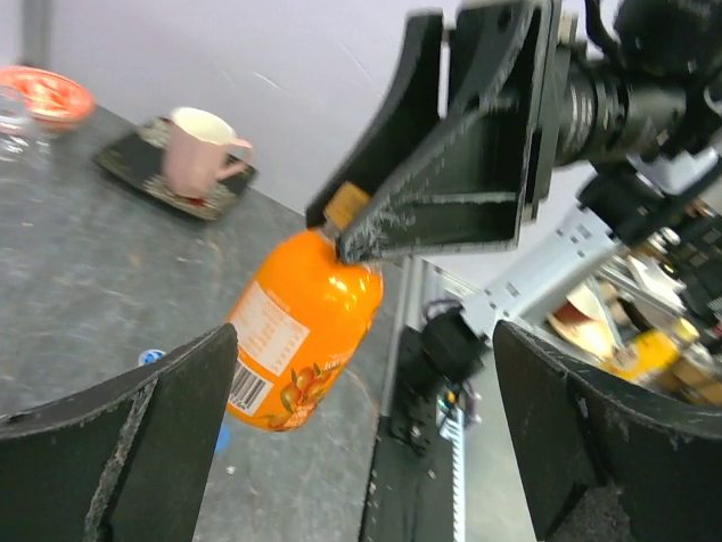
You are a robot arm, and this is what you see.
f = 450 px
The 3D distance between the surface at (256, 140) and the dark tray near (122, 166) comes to 22.9 cm.
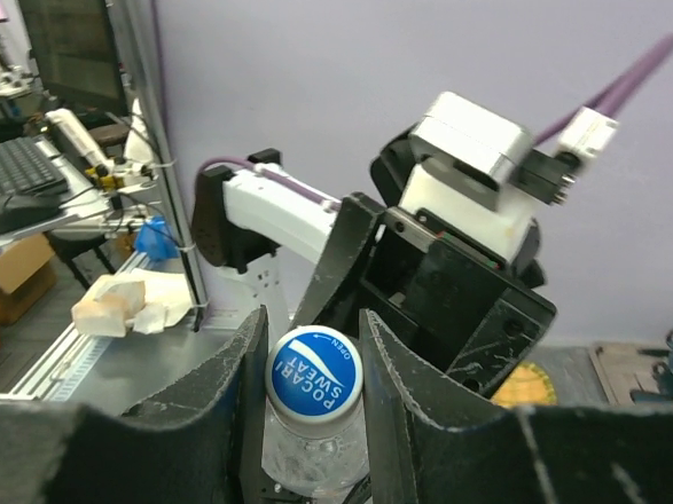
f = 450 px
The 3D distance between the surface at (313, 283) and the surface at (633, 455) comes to 19.4 cm.
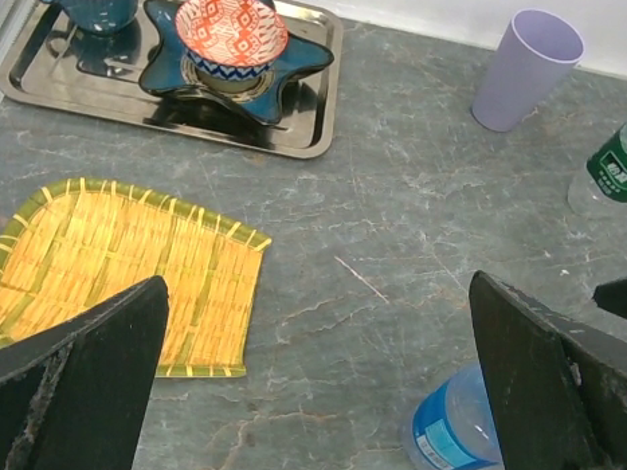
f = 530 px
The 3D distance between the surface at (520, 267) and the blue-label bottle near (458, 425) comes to 26.5 cm.
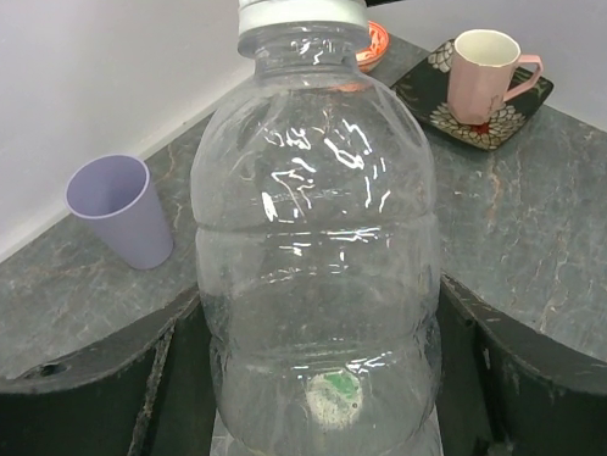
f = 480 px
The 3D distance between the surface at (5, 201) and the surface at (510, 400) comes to 67.5 cm.
